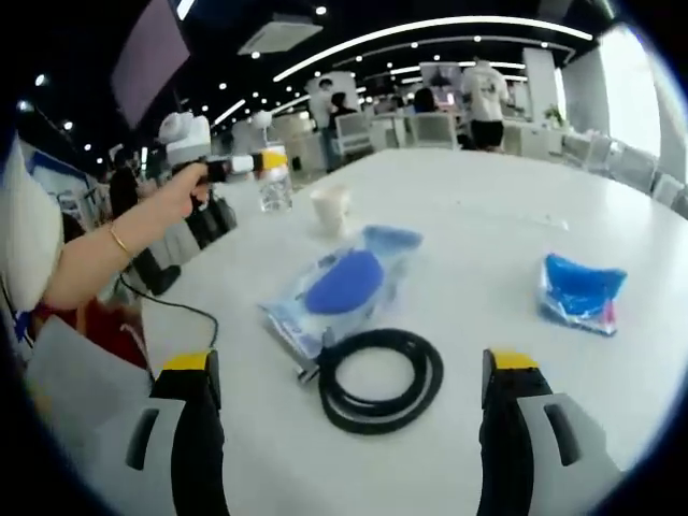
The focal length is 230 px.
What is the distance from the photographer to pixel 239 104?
4.132 m

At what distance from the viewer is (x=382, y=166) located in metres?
0.781

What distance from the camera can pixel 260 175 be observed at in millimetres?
327

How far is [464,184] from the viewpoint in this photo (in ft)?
1.654

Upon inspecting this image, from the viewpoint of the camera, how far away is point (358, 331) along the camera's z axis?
22.9 cm

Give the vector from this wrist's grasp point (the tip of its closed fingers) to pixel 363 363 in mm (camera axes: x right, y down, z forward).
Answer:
(3, 49, 70)

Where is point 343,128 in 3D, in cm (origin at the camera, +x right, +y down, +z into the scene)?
(-6.8, -158.0, 258.0)

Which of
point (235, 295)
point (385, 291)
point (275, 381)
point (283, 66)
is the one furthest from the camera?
point (283, 66)

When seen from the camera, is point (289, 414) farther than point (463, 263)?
No

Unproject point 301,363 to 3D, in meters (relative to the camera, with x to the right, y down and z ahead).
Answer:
(-0.048, 0.112, 0.209)

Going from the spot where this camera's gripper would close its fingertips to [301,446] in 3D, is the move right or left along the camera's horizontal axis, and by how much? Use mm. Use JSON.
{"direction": "left", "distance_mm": 50}

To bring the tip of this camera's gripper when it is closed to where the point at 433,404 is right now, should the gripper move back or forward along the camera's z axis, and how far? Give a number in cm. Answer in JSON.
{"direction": "forward", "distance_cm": 1.9}

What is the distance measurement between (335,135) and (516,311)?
3404mm

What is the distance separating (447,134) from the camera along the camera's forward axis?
1.784m

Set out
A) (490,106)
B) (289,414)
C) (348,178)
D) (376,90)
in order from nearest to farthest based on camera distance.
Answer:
(289,414) < (348,178) < (490,106) < (376,90)

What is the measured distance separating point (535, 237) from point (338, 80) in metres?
5.525

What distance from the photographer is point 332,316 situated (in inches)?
9.88

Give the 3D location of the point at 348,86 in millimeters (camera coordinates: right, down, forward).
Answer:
(0, -3849, 4240)

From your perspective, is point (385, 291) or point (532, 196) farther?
point (532, 196)

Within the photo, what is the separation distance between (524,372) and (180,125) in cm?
37.5

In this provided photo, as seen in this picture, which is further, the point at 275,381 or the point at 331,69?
the point at 331,69

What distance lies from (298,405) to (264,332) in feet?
0.357

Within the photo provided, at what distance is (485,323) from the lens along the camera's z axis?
7.75 inches

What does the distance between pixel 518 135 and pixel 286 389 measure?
3133mm

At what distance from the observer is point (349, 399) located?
161mm

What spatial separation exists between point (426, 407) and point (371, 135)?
3.089m

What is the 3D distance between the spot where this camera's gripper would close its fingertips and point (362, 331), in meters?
0.105
